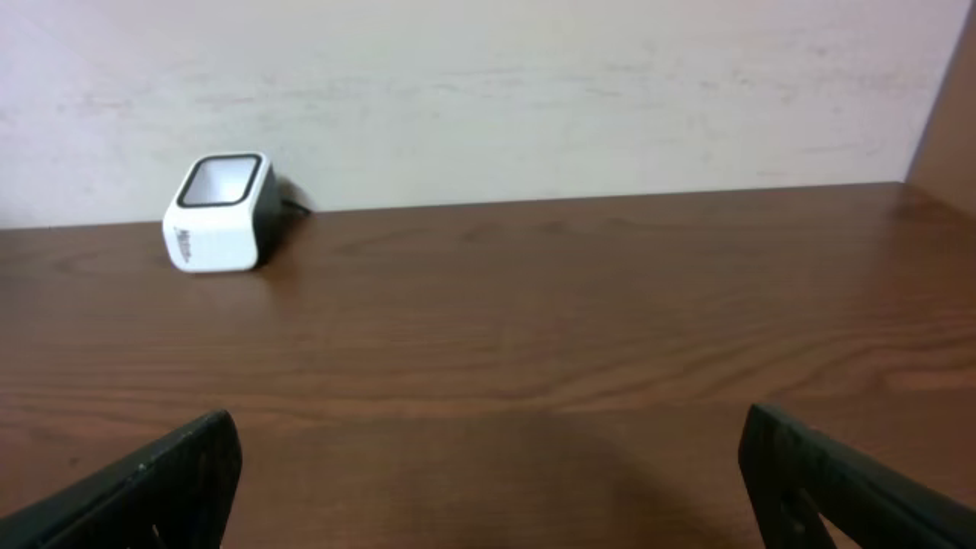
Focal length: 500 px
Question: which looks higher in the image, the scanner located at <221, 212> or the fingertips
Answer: The scanner located at <221, 212>.

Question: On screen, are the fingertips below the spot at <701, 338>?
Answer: Yes.

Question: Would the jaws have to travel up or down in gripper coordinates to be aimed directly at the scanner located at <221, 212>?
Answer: Down.

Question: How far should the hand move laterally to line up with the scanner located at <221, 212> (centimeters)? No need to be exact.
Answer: Left by 24 cm.

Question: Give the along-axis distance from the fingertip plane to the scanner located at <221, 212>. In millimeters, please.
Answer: 361 mm.

